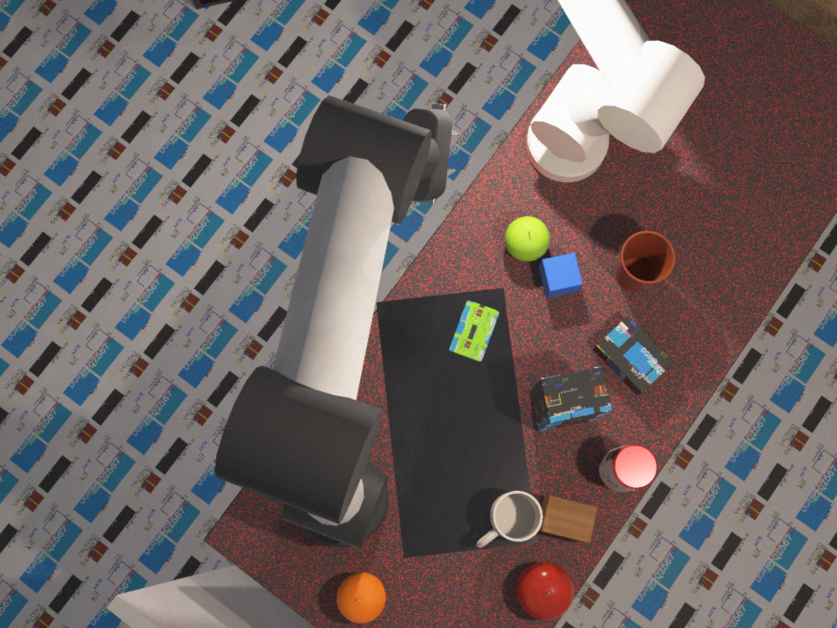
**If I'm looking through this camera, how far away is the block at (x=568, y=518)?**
Approx. 1.50 metres.

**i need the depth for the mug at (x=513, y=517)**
Approx. 1.57 metres.

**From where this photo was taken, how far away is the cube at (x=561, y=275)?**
Approx. 1.59 metres.

